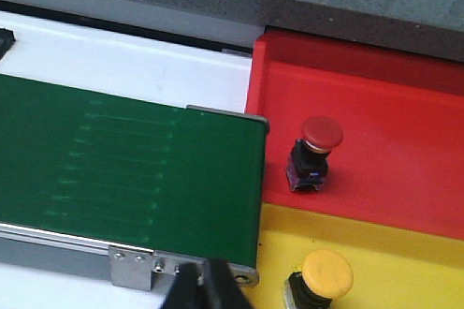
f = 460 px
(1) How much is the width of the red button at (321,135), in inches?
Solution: 1.4
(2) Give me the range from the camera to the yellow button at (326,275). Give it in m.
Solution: 0.335
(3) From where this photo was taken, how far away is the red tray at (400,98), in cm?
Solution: 56.3
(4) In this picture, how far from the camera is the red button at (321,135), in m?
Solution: 0.410
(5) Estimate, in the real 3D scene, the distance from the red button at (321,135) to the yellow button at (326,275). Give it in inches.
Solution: 5.2
